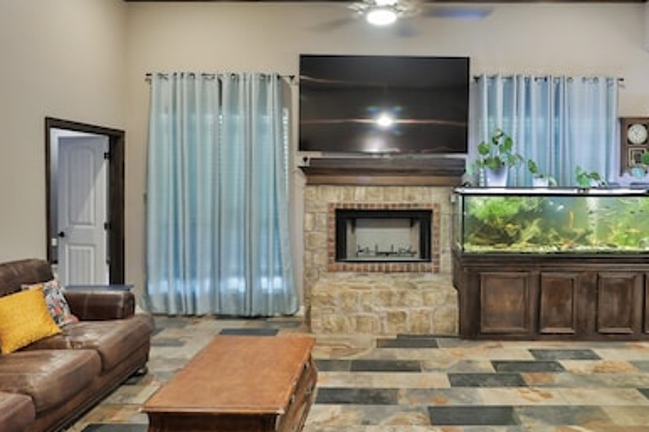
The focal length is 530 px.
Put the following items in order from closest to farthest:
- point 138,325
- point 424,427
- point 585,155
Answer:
point 424,427, point 138,325, point 585,155

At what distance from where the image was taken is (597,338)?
15.4 ft

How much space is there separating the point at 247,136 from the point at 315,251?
55.7 inches

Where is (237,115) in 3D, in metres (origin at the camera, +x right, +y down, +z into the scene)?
(-0.89, -1.08, 5.74)

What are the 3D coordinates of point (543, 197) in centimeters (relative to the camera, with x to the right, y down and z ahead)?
(205, -17, 470)

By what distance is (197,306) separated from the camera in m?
5.97

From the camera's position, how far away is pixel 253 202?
227 inches

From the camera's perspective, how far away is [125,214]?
19.8 ft

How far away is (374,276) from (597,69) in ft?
10.7

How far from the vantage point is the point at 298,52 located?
5.70 metres

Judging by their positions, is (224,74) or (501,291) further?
(224,74)

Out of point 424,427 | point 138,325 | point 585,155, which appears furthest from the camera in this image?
point 585,155

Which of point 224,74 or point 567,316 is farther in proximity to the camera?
point 224,74

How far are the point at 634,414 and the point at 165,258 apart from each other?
462 cm

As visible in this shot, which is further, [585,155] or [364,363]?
[585,155]

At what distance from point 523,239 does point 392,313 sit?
1.44m

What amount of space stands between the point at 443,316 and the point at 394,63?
2.66 m

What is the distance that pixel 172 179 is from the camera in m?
5.86

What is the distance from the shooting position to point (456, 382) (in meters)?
3.92

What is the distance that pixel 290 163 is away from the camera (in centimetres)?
580

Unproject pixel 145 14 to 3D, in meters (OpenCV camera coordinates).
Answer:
(-1.90, -2.19, 5.90)

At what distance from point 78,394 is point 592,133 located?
5014 millimetres

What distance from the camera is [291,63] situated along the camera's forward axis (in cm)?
572
